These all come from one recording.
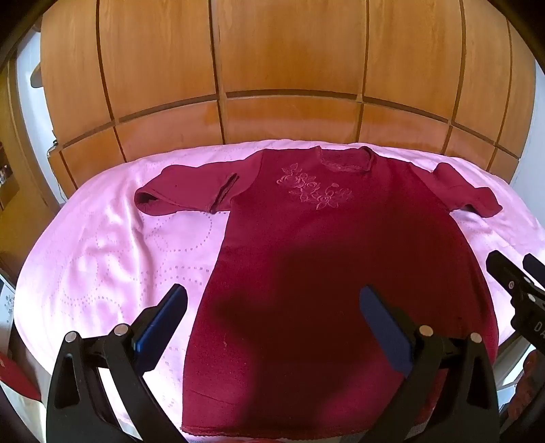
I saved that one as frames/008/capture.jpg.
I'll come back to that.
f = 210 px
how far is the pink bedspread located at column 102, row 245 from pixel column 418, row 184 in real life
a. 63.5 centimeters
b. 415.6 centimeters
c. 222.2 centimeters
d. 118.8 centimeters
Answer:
a. 63.5 centimeters
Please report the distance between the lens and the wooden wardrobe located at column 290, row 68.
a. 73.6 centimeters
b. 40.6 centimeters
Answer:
b. 40.6 centimeters
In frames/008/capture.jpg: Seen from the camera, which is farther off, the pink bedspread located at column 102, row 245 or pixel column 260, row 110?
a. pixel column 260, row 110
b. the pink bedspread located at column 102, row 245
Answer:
a. pixel column 260, row 110
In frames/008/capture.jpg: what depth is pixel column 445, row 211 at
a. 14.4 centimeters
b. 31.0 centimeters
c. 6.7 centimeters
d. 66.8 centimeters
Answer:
b. 31.0 centimeters
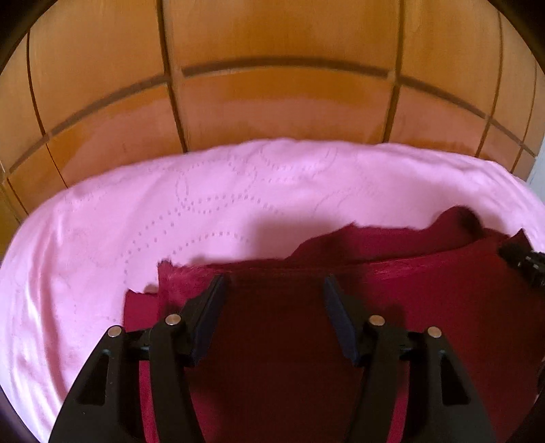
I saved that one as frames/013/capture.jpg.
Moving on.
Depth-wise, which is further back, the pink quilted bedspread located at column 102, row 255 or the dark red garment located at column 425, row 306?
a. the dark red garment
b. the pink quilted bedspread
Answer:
b. the pink quilted bedspread
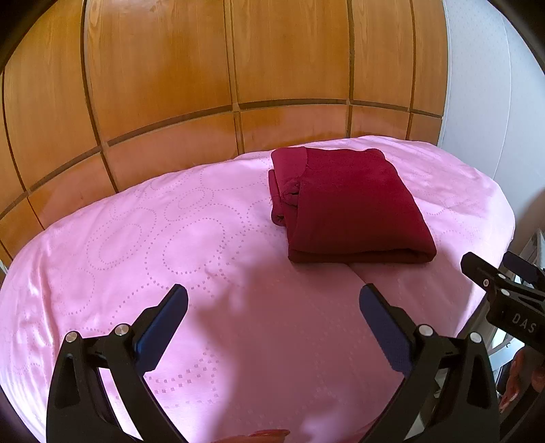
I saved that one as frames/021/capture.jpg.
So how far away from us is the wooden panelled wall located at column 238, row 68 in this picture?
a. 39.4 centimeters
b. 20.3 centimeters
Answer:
a. 39.4 centimeters
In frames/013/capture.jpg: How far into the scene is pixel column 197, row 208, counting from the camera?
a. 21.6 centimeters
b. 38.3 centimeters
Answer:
a. 21.6 centimeters
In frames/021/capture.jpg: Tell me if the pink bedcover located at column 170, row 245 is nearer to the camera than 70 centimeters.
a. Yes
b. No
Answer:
a. Yes
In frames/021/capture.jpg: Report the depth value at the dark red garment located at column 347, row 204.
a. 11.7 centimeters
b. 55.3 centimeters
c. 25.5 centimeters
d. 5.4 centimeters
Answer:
c. 25.5 centimeters
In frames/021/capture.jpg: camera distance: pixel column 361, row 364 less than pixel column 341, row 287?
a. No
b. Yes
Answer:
b. Yes
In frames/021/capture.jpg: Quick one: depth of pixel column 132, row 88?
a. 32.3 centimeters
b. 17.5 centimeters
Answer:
a. 32.3 centimeters
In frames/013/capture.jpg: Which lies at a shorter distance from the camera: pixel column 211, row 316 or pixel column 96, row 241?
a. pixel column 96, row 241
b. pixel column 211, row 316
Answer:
b. pixel column 211, row 316
